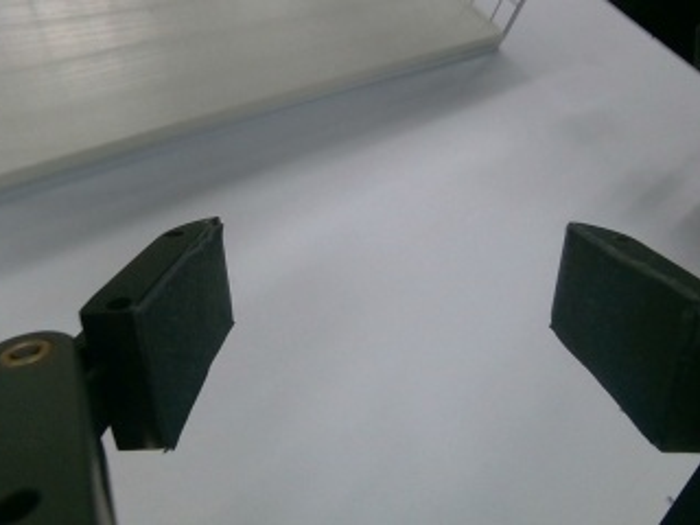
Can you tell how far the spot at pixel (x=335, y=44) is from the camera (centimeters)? From the lens, the spot at pixel (x=335, y=44) is about 33.1 cm away.
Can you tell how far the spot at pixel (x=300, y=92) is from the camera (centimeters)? From the lens, the spot at pixel (x=300, y=92) is about 30.1 cm away.
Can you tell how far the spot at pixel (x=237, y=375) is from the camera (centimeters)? From the lens, the spot at pixel (x=237, y=375) is about 21.0 cm away.
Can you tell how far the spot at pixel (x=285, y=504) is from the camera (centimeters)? From the lens, the spot at pixel (x=285, y=504) is about 18.7 cm away.
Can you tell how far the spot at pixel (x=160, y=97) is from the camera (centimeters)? From the lens, the spot at pixel (x=160, y=97) is about 26.8 cm away.
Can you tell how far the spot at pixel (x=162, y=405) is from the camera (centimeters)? From the lens, the spot at pixel (x=162, y=405) is about 7.8 cm away.
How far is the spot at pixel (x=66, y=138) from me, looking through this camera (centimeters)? The distance from the camera to the spot at pixel (x=66, y=138) is 23.9 cm.
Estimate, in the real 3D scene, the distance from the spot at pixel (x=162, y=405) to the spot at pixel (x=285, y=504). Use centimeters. Measured in 3D, the distance from the spot at pixel (x=162, y=405) to the spot at pixel (x=285, y=504) is 13.2 cm.
